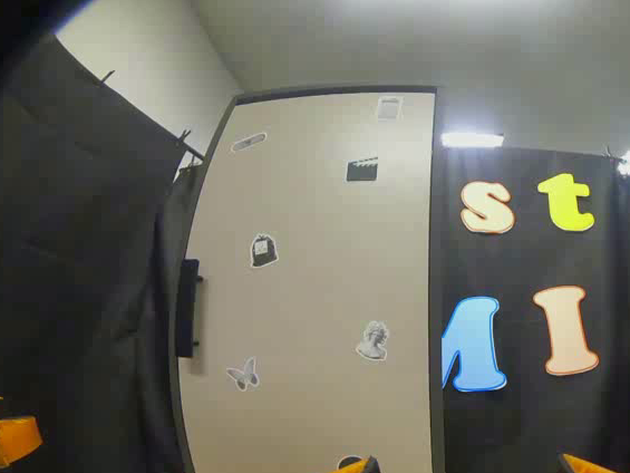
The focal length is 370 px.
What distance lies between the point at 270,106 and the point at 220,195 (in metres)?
0.200

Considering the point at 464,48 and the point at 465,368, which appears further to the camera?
the point at 464,48

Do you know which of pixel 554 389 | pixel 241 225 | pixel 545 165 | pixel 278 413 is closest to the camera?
pixel 278 413

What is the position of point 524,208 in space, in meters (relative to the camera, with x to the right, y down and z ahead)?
(0.744, -0.143, 1.132)

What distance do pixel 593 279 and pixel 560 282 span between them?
0.476 ft

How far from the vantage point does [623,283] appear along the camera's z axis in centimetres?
68.6

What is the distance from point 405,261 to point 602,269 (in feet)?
2.652

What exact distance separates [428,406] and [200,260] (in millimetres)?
396

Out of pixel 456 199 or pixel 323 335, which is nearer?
pixel 323 335

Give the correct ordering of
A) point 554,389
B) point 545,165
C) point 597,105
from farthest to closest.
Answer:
point 597,105, point 545,165, point 554,389

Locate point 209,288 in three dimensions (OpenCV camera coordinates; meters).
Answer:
(-0.160, 0.075, 0.505)

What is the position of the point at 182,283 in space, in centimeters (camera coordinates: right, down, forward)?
(-19.3, 6.2, 47.8)

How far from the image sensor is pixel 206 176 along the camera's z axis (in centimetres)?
58.3

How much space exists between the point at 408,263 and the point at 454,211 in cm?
88.5

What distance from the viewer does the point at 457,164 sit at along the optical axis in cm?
130.2

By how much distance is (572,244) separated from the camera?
1.000 meters

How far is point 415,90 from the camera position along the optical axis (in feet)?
1.782

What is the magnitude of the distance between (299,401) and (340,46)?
8.041 feet

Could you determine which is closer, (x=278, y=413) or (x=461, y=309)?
(x=278, y=413)

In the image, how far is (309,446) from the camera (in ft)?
1.270

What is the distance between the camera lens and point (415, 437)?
352 mm

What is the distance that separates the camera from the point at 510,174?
1.214 meters

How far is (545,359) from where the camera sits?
86.0cm
